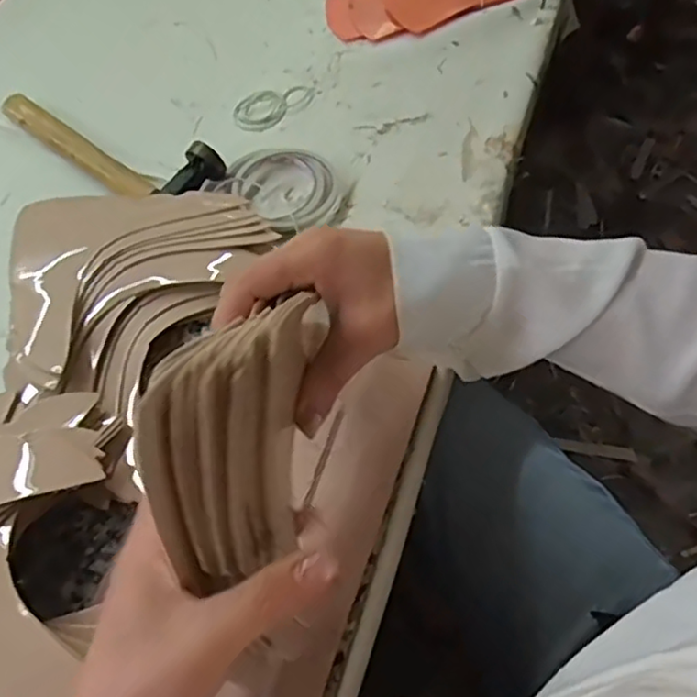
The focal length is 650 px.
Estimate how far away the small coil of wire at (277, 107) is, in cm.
62.7
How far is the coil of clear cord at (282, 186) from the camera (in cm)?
55.5
